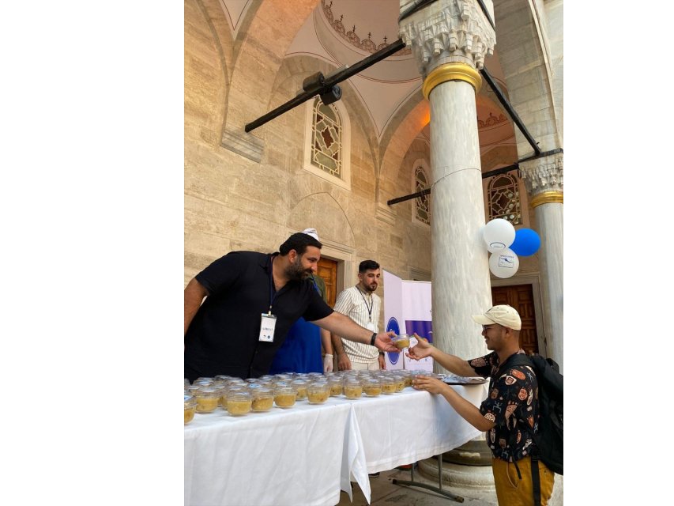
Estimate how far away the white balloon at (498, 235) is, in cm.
414.8
